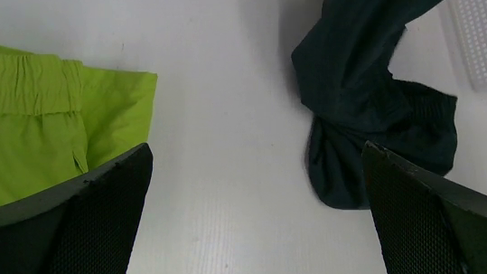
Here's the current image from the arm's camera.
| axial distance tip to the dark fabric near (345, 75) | 7.5 in |
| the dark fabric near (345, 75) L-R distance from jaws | 3.9 in to the right |
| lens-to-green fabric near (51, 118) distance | 10.6 in |
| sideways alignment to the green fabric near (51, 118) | 6.2 in to the left |
